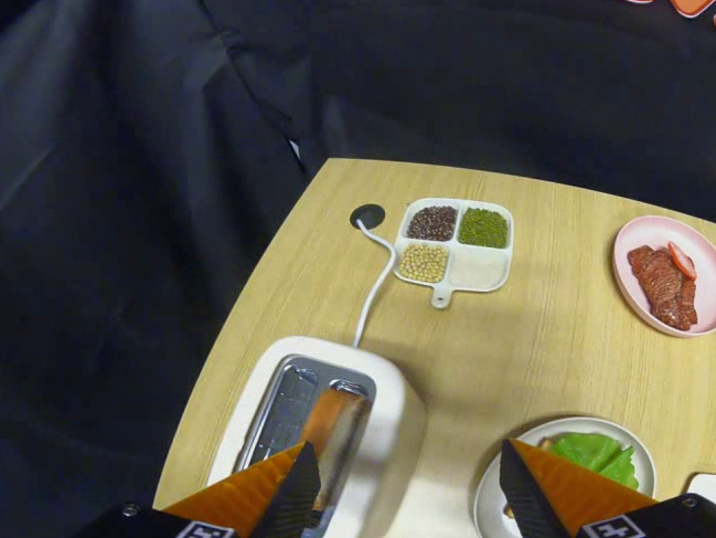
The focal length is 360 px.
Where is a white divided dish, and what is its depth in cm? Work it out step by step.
Pixel: (479, 272)
Edges: (391, 250), (510, 257)
Span in pixels = sqrt((510 - 391)^2 + (257 - 250)^2) = 119 px
True span ≈ 16.6 cm
Depth = focal length * true span / span in pixels = 360 * 16.6 / 119 = 50.2 cm
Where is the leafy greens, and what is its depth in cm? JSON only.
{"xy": [604, 456], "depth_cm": 31.4}
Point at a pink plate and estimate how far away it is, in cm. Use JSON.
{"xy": [714, 288], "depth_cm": 40.9}
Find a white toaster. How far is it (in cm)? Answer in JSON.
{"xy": [388, 443], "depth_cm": 22.8}
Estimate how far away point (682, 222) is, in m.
0.460
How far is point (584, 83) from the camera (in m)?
0.435
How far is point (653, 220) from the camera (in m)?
0.474
